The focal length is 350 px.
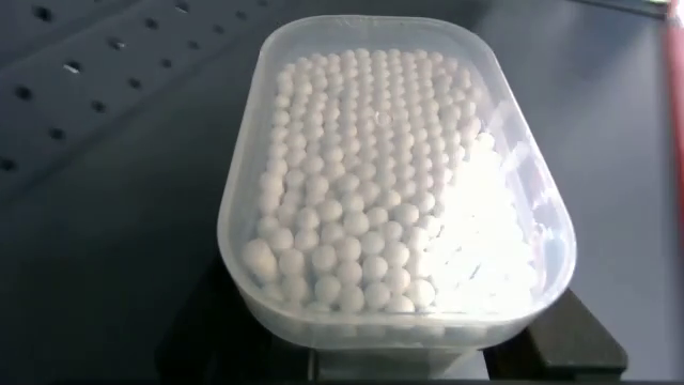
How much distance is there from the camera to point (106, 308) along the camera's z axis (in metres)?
0.150

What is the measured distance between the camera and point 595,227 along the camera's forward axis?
161 millimetres

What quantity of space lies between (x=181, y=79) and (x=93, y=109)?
56 mm

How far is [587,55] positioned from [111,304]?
12.67 inches

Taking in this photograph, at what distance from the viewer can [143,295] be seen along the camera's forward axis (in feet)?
0.503

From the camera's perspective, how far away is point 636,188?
0.560ft

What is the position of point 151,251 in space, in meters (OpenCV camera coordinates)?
(-0.088, 0.025, 0.165)

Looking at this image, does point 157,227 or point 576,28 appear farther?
point 576,28

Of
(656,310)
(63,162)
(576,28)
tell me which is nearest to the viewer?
(656,310)

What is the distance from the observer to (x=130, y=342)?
143mm

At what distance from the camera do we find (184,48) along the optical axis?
0.234 meters

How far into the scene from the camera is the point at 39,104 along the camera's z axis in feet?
0.582

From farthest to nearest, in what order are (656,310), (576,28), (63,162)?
(576,28), (63,162), (656,310)

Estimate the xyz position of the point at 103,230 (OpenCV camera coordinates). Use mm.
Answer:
(-114, 15, 170)

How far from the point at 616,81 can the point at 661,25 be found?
0.317ft

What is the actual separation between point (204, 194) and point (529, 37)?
0.258m

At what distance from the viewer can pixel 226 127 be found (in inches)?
8.43

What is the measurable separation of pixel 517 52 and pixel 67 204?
0.295m

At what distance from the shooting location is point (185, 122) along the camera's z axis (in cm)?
21.5

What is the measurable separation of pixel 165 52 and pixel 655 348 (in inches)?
11.33

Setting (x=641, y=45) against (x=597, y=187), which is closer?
(x=597, y=187)

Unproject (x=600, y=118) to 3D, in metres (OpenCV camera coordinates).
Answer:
(0.151, -0.047, 0.203)
